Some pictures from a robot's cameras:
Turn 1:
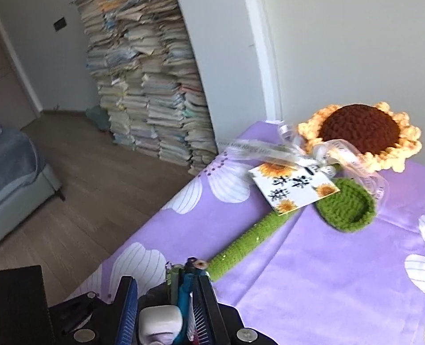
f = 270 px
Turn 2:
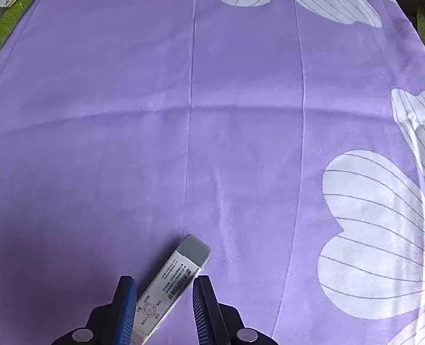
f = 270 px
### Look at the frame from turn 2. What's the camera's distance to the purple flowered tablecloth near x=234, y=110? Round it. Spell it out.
sixteen centimetres

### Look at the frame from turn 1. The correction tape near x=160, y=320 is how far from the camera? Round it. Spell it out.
thirteen centimetres

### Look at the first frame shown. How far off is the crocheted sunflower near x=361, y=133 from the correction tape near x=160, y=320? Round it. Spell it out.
thirty-seven centimetres

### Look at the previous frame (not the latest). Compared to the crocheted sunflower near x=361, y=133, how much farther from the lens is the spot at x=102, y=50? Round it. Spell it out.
ninety-one centimetres

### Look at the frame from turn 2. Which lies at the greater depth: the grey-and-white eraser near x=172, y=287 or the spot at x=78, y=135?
the spot at x=78, y=135

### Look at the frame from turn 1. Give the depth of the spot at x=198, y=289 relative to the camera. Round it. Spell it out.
ten centimetres

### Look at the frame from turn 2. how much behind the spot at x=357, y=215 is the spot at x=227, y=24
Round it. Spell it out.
five centimetres

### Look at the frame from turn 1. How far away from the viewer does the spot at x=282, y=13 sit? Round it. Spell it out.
sixty-five centimetres

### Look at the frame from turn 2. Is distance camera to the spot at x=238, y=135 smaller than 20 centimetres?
yep

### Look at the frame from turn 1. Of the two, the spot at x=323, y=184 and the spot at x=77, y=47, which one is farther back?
the spot at x=77, y=47

